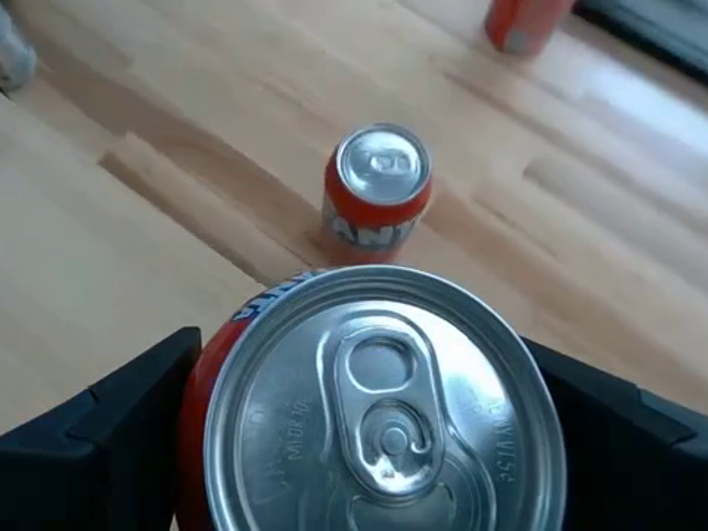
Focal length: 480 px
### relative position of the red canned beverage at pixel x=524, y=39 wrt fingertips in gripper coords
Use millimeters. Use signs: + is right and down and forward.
[181, -97, 378]

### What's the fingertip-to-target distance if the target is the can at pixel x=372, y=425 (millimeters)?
42

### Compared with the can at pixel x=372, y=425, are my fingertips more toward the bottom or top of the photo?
top

